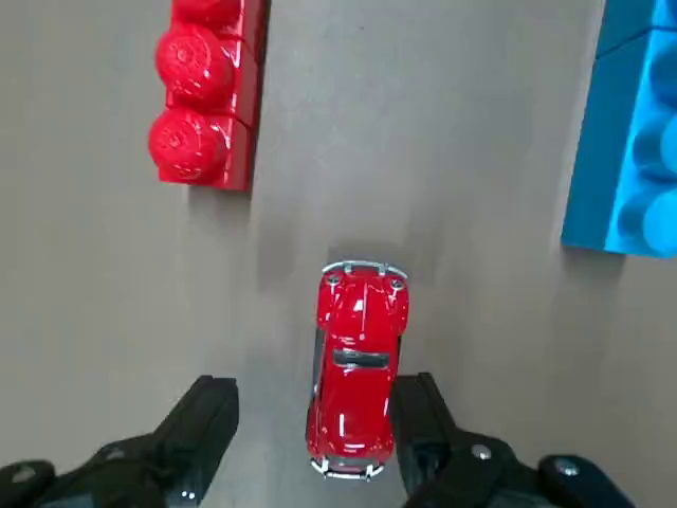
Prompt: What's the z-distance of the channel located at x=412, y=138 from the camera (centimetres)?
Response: I'd say 20.9 cm.

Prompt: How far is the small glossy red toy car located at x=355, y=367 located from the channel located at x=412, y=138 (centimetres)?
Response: It's about 11.8 cm.

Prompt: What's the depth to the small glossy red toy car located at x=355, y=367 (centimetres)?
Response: Depth: 18.7 cm.

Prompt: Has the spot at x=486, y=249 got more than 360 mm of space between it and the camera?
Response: No.

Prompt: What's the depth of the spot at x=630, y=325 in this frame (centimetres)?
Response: 22.3 cm.

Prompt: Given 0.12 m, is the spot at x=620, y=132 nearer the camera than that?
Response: No.

